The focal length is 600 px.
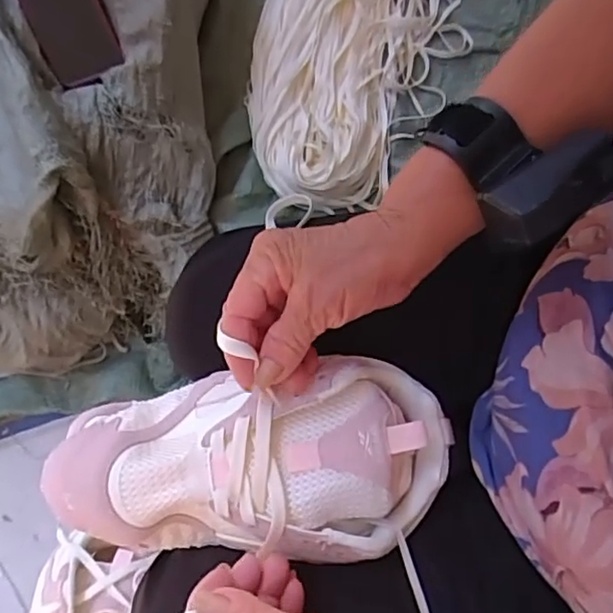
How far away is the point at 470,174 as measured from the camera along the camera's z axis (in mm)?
296

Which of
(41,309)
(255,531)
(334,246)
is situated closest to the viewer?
(334,246)

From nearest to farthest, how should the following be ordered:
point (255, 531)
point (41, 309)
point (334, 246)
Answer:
point (334, 246) < point (255, 531) < point (41, 309)

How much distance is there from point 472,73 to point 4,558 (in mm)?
901

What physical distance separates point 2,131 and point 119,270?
185mm

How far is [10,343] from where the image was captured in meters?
0.692

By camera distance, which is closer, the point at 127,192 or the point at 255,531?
the point at 255,531

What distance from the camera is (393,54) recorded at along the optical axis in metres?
0.848

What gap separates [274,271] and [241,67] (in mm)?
710

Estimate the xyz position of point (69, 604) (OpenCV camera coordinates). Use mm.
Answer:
(-198, 252, 513)

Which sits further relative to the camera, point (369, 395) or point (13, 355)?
point (13, 355)

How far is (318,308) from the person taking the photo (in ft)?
0.963

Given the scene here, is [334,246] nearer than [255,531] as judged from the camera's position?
Yes

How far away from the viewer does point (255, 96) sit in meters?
0.856

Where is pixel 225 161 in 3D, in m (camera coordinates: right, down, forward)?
(-0.106, -0.196, 0.813)

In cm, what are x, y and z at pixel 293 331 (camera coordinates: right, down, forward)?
(-0.6, 1.3, 30.4)

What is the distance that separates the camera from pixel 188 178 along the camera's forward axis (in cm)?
74.6

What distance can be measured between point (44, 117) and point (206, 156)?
192 millimetres

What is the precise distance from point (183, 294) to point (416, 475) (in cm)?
20.6

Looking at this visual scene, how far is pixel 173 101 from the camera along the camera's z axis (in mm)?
747

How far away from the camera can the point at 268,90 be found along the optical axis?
33.14 inches

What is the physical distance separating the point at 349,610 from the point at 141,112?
0.591 metres

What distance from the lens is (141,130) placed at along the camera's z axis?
71.6 centimetres
